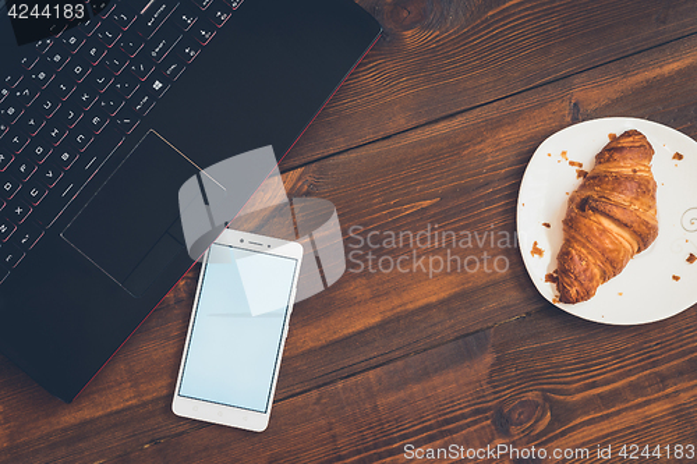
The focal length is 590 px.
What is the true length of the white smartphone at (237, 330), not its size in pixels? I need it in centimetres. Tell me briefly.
Probably 14.8 cm.
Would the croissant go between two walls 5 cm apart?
nope
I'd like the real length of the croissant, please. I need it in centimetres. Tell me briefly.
Maybe 13.3 cm.
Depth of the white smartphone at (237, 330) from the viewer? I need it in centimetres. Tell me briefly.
45.4 cm from the camera.
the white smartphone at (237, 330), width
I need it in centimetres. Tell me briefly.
My estimate is 7.4 cm.
